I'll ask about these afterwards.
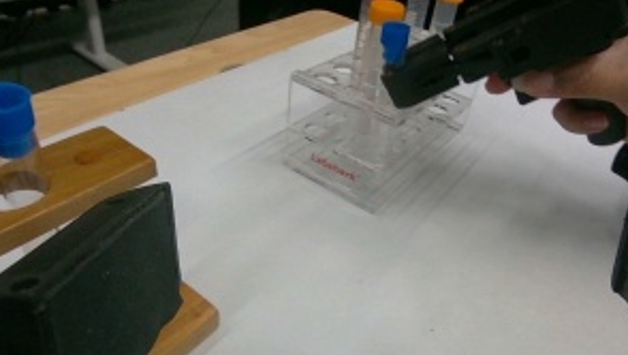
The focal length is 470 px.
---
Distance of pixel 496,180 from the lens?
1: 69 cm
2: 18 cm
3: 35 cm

3

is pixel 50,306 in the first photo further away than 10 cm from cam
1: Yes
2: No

2

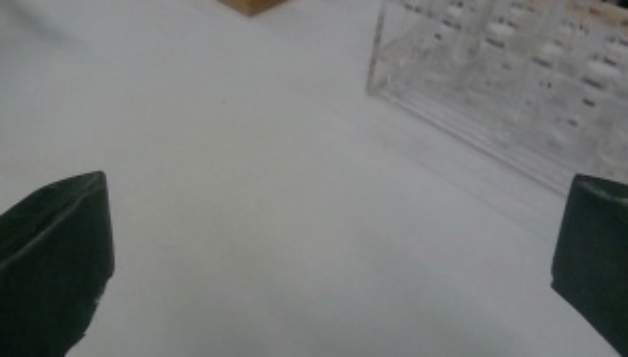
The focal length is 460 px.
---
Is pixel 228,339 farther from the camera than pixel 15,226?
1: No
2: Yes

2

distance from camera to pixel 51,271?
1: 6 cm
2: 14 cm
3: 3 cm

1

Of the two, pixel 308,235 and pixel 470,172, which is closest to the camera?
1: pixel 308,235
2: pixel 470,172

1

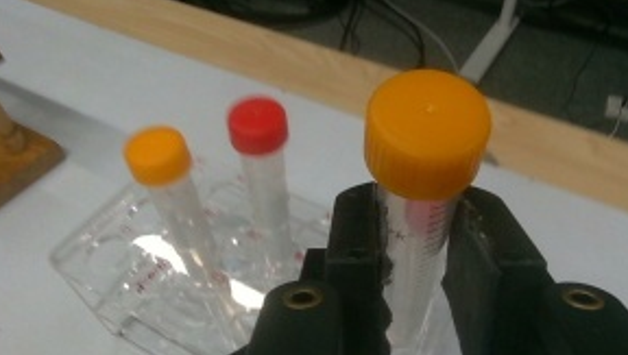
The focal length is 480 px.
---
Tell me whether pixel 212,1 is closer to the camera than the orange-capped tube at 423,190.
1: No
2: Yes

1

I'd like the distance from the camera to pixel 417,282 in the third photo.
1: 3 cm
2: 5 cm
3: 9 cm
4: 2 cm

3

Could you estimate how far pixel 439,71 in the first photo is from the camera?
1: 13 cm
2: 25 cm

2

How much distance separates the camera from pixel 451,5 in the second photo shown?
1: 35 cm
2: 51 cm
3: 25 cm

3

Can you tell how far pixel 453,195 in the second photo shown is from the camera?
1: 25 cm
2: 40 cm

1

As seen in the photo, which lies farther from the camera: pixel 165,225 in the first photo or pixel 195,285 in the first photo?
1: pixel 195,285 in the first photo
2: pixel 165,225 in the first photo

1

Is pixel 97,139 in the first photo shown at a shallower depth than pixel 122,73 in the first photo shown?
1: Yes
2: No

1

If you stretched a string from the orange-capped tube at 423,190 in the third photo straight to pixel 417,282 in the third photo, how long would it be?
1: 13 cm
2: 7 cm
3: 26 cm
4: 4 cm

4

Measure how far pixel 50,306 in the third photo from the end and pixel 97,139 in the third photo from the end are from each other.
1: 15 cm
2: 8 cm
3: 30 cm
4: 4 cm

1

